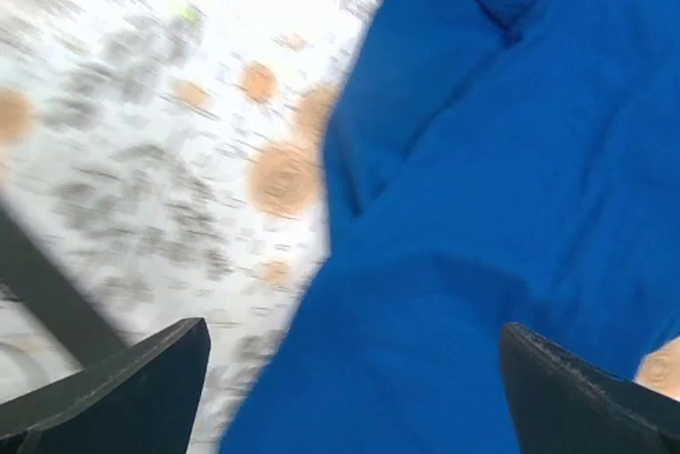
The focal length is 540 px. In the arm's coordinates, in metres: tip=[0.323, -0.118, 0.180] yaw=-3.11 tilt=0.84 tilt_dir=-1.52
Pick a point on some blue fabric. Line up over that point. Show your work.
Blue fabric: at (564, 149)
Spot straight below the gripper: (360, 291)
Error right in the picture ≈ 0.101 m
Error up in the picture ≈ 0.073 m
Picture right, in the arm's axes = (cos(yaw), sin(yaw)) = (cos(-3.11), sin(-3.11)) = (-1.000, -0.032)
Picture up, in the arm's axes = (-sin(yaw), cos(yaw)) = (0.032, -1.000)
Move = error right · picture right + error up · picture up = 0.101 · (-1.000, -0.032) + 0.073 · (0.032, -1.000) = (-0.099, -0.076) m
Target = tip + move = (0.323, -0.118) + (-0.099, -0.076) = (0.224, -0.194) m
Distance to move = √((-0.099)² + (-0.076)²) = 0.125 m
Lined up to begin with (within 0.02 m)? 0.125 ≥ 0.02, so no
